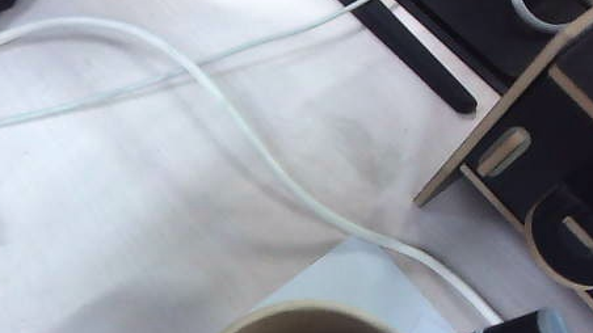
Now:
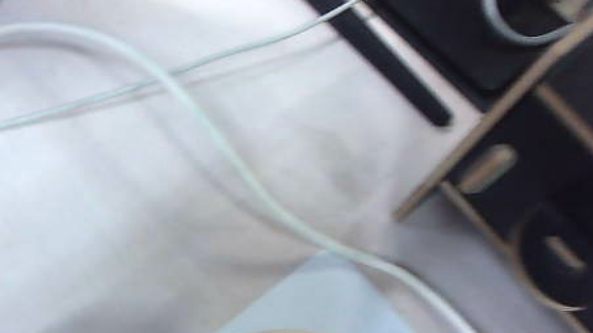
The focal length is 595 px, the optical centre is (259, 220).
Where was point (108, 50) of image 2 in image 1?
[140, 42]
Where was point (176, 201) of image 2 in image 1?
[204, 185]
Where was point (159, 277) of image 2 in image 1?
[187, 257]
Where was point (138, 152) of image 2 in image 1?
[168, 139]
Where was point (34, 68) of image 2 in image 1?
[71, 60]
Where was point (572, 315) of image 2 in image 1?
[589, 295]
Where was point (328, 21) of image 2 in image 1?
[352, 12]
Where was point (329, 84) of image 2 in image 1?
[353, 73]
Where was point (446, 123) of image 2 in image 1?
[468, 111]
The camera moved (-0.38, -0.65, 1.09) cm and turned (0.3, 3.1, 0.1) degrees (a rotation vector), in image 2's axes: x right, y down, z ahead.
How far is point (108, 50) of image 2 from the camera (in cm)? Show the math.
Same point in image 1: (140, 42)
Lens distortion: small
Corrected for the turn = (140, 42) rotated by (-0.3, -3.1, -0.1) degrees = (106, 43)
Shift in y = 43 − 50 = -7 px, too small to triangulate
Depth by eye ≈ 30.2 cm
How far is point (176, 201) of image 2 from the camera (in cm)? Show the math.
Same point in image 1: (204, 185)
Lens distortion: small
Corrected for the turn = (204, 185) rotated by (-0.3, -3.1, -0.1) degrees = (171, 188)
Shift in y = 188 − 201 = -13 px
Pixels from centre = 188 − 220 = -32 px
Depth = (focal length × move down − pixels from centre × move ahead) ÷ shift = (595 × (-0.65) − (-32) × 1.09) ÷ (-13) = (-386.75 − (-34.88)) ÷ (-13) = -351.87 ÷ (-13) = 27.1 cm
